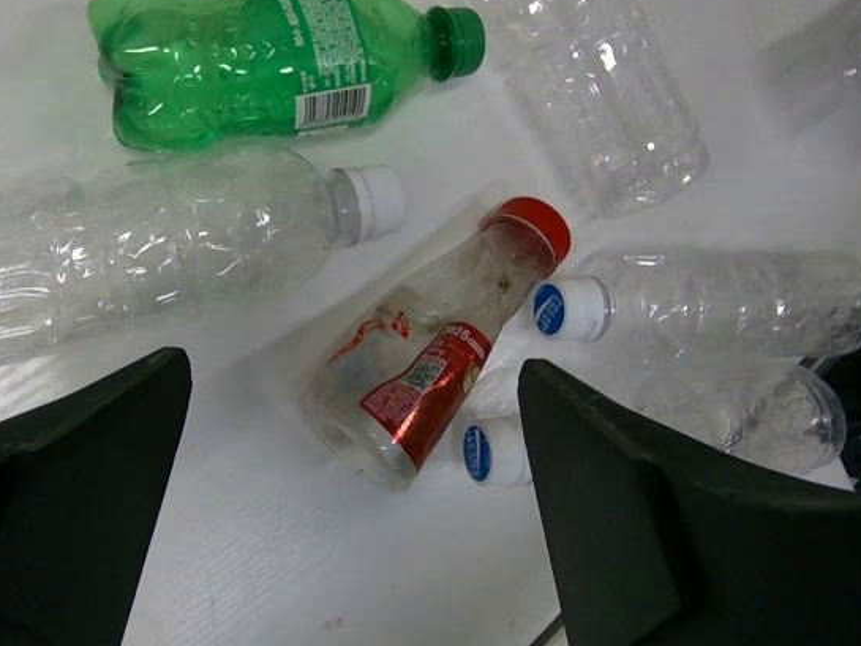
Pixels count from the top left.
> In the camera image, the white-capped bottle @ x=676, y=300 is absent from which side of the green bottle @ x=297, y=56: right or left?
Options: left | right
left
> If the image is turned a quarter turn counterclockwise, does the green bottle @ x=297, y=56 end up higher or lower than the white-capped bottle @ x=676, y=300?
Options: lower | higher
lower
